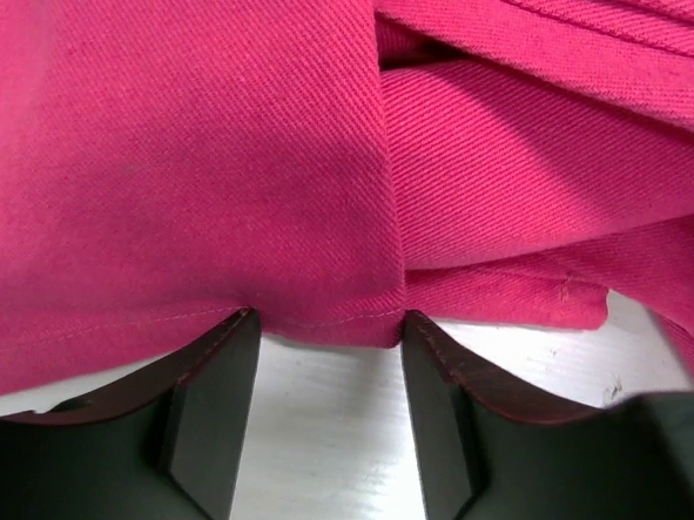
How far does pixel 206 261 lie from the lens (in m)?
0.13

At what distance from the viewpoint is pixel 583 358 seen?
0.17 m

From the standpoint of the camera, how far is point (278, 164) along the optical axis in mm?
113

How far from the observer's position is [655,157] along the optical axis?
0.12 meters

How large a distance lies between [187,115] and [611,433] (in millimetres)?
102

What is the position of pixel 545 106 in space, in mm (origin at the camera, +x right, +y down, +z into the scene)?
(52, -40, 119)

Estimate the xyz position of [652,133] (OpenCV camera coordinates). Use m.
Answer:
(0.080, -0.033, 0.120)

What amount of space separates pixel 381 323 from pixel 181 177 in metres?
0.07

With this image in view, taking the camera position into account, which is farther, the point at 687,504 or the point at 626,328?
the point at 626,328

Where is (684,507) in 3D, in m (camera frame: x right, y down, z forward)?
(0.022, 0.016, 0.029)

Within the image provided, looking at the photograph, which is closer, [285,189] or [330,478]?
[285,189]

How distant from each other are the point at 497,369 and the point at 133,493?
6.8cm

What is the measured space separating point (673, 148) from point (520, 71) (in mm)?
47

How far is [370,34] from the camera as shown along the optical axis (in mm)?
103

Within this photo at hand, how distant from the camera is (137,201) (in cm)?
11.9

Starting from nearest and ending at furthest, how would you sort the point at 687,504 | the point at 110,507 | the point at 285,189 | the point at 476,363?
the point at 687,504 < the point at 110,507 < the point at 476,363 < the point at 285,189

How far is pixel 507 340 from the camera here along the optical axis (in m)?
0.17

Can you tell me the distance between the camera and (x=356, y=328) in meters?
0.14

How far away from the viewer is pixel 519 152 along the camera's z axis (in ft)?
0.40

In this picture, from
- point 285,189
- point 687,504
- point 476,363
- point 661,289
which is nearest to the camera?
point 687,504

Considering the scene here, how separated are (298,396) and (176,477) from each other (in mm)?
87

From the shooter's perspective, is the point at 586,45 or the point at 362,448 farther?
the point at 362,448

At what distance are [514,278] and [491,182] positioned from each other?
4.9 cm
